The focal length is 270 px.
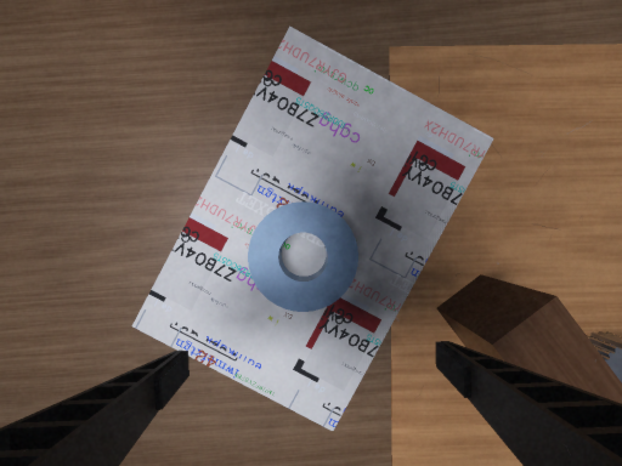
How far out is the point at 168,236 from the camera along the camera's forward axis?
20.7 centimetres

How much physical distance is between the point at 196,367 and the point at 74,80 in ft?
0.77

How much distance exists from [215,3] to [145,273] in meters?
0.21

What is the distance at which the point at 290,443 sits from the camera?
0.694 feet

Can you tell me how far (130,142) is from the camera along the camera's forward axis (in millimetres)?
205

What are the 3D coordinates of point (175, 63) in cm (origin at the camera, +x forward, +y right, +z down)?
(20.3, -10.1, -12.6)

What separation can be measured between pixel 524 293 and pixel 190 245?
8.53 inches

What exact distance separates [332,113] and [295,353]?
0.17 m

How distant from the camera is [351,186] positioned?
19.4 cm

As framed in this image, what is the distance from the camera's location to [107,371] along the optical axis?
209 millimetres

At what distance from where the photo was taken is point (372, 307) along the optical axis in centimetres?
19.6

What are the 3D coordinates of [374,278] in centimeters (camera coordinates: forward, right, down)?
(19.5, 4.6, 3.3)

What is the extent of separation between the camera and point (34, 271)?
20.7 centimetres

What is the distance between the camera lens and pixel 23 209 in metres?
0.20
